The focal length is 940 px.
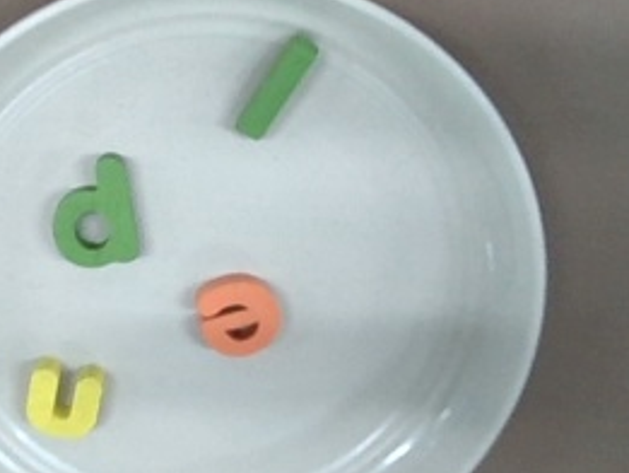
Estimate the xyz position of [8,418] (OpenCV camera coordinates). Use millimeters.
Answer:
(-99, 59, 293)

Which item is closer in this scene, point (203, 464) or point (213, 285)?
point (213, 285)

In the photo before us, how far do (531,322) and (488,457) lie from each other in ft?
0.215

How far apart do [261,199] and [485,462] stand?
0.126 m

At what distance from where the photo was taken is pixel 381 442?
31.3cm

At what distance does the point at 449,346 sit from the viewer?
0.999ft

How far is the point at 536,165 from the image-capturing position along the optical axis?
30.0 cm

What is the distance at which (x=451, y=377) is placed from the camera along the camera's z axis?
306mm

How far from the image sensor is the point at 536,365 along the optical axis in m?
0.324

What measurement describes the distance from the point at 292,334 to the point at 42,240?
8.5 cm

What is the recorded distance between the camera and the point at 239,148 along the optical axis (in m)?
0.280

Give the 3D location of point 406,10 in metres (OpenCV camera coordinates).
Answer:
(0.026, -0.066, 0.278)

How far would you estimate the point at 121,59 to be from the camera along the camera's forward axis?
26.3cm

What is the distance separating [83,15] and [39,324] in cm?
10.0

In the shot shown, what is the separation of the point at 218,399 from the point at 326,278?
0.054m

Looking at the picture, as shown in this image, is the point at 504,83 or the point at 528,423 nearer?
the point at 504,83

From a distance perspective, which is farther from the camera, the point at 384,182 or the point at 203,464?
the point at 203,464

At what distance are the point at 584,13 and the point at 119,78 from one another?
0.139 meters

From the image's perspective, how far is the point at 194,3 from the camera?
254mm

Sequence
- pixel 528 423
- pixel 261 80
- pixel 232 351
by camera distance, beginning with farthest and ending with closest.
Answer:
pixel 528 423, pixel 232 351, pixel 261 80

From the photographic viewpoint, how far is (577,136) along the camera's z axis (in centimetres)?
29.9

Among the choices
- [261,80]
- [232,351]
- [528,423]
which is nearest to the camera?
[261,80]

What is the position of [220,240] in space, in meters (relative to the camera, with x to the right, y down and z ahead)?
(-0.030, 0.001, 0.288)
